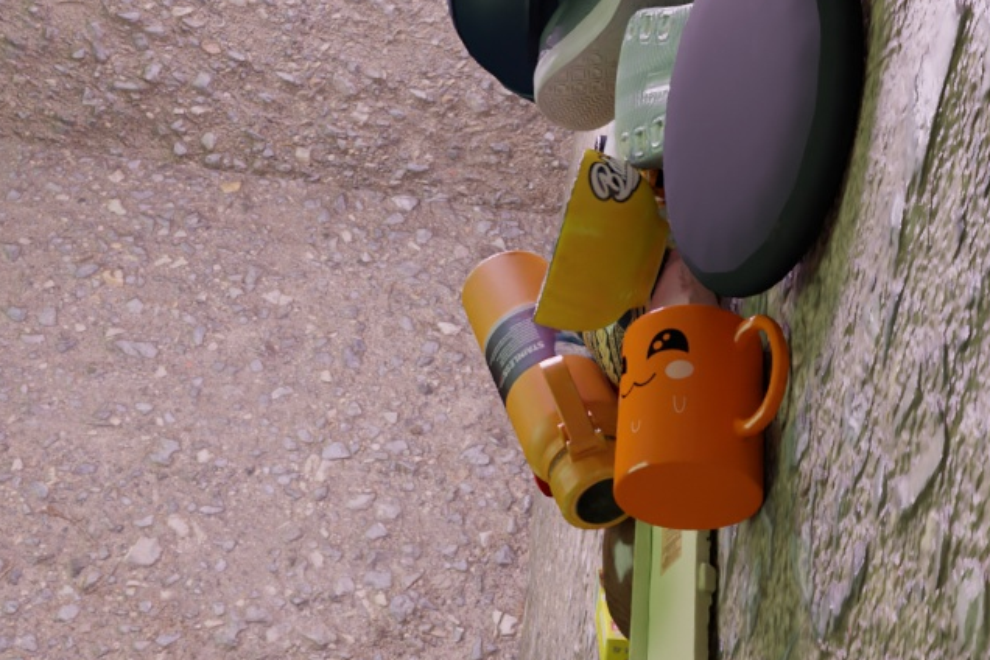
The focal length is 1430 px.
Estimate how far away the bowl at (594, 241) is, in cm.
91.2
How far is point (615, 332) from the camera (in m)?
0.974
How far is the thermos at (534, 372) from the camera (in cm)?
102.1
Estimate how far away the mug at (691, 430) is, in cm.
75.1
